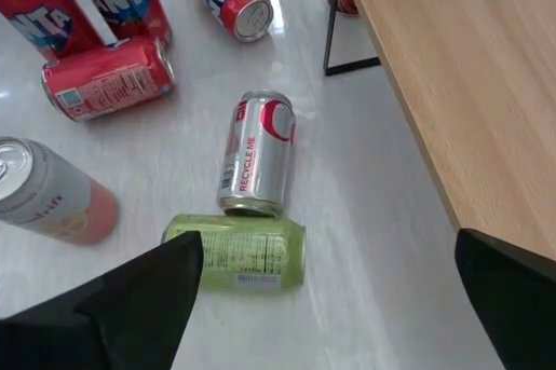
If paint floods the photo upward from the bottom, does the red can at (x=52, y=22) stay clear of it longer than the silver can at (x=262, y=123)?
yes
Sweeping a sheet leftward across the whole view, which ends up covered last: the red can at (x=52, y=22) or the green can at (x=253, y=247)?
the red can
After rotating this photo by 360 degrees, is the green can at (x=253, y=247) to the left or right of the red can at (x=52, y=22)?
right
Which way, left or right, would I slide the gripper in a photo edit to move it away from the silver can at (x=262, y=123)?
right
